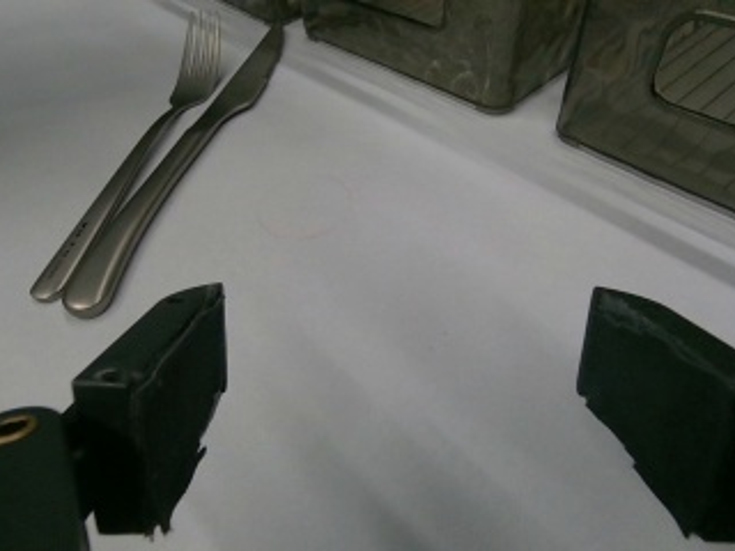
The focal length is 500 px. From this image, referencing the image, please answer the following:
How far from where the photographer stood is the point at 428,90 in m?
0.252

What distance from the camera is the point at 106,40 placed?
0.336 metres

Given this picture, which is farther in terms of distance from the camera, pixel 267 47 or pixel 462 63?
pixel 267 47

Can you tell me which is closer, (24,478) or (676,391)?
(24,478)

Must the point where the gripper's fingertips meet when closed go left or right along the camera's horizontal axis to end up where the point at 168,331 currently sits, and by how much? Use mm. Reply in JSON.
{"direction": "left", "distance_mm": 35}

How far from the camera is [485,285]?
16.8 centimetres

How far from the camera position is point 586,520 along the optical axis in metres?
0.120

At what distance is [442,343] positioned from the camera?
0.510 ft

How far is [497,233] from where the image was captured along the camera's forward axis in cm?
18.4

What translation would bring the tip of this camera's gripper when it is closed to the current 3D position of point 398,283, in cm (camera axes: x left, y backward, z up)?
(-0.5, -6.0, 0.4)

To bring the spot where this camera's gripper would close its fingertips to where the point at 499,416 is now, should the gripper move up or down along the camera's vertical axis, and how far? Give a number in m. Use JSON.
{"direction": "down", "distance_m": 0.032}

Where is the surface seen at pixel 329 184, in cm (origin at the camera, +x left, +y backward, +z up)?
(1.6, -21.1, 3.8)

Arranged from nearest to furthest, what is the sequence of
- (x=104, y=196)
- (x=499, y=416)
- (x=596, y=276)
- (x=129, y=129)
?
(x=499, y=416)
(x=596, y=276)
(x=104, y=196)
(x=129, y=129)

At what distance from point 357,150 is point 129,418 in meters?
0.182

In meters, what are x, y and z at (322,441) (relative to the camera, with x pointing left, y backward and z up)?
(0.013, -0.138, -0.046)

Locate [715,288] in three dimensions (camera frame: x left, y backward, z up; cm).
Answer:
(-11.0, -16.1, -0.4)

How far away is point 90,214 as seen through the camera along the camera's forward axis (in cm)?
20.8

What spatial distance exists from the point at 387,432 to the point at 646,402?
0.075 m

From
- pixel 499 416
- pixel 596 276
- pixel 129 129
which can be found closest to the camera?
pixel 499 416

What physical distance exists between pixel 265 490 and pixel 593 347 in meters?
0.090

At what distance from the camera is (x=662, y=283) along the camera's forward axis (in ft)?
0.535

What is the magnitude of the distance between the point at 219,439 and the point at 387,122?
0.530ft

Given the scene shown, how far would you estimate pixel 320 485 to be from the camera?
131 mm

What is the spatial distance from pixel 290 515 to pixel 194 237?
11.6cm

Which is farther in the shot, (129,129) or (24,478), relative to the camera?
(129,129)

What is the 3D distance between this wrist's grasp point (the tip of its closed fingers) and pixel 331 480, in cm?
5.3

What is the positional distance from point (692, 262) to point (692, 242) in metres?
0.010
